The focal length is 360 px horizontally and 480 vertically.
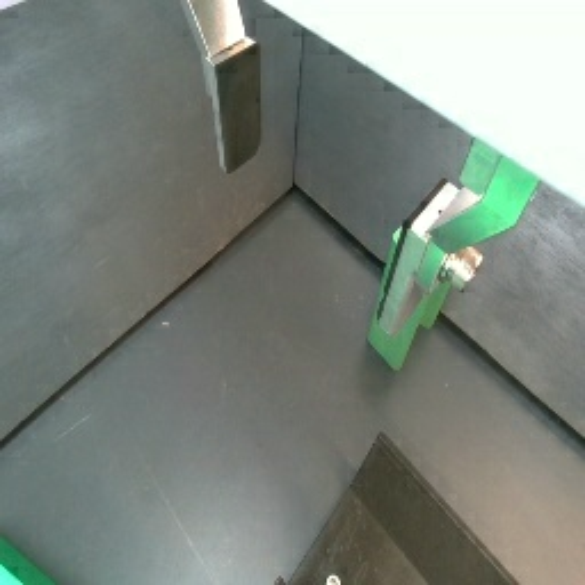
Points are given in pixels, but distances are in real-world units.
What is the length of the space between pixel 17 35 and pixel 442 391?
0.400 m

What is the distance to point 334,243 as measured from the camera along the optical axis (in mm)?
378

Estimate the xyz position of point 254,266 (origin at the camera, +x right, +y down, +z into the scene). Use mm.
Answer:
(-31, -22, 366)

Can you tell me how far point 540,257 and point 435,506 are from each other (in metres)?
0.177

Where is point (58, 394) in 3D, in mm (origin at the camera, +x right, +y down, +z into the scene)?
(-194, 64, 303)

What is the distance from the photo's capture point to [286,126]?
0.399 metres

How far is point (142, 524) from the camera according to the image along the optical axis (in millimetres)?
257

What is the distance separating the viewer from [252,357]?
31.9 cm

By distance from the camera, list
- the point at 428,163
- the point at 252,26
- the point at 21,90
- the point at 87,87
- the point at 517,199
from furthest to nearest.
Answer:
the point at 252,26 > the point at 428,163 > the point at 87,87 > the point at 21,90 > the point at 517,199

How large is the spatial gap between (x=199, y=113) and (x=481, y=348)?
311 millimetres

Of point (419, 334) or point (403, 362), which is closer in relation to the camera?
point (403, 362)

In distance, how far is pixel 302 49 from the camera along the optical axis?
407 mm

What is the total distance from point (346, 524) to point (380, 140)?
266mm

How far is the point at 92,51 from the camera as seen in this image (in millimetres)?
298

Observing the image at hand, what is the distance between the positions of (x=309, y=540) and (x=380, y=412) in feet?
0.309

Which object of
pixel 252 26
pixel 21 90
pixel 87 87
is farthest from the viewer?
pixel 252 26

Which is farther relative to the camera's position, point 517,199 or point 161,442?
point 161,442

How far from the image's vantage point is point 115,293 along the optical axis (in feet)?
1.036

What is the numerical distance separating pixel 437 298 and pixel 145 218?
0.876ft

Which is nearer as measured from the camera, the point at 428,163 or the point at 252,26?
the point at 428,163

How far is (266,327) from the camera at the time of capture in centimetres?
33.3

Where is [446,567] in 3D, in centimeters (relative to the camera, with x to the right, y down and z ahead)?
(10.3, 13.1, 22.6)

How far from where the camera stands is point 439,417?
29.2 cm
